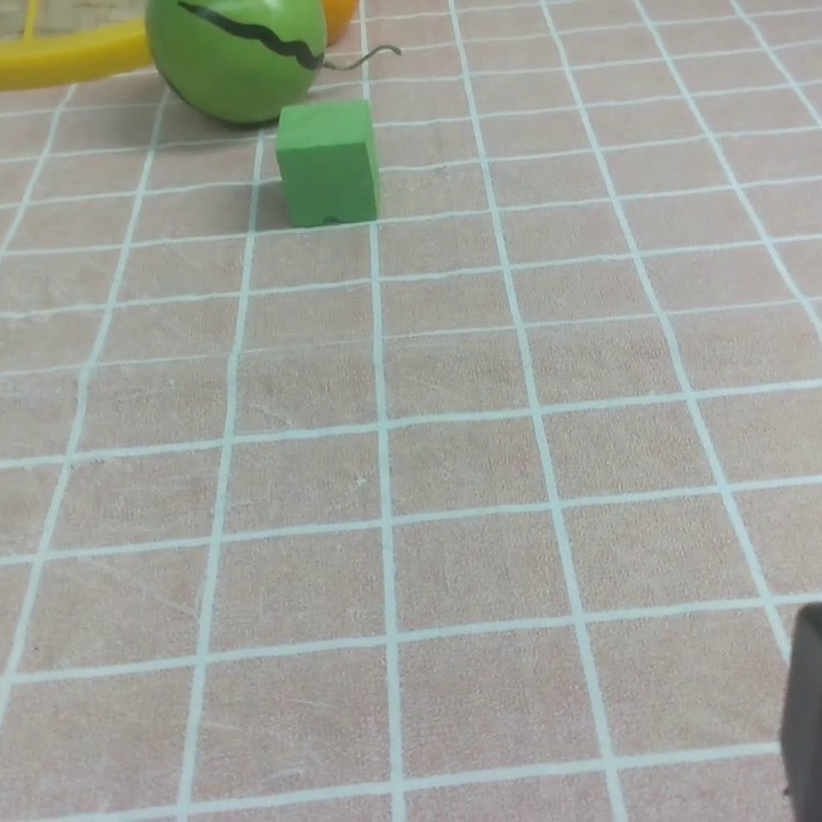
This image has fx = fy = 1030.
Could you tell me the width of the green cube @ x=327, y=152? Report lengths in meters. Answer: 0.037
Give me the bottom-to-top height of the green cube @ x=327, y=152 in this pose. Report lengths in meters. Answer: 0.035
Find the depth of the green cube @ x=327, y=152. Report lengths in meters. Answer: 0.388
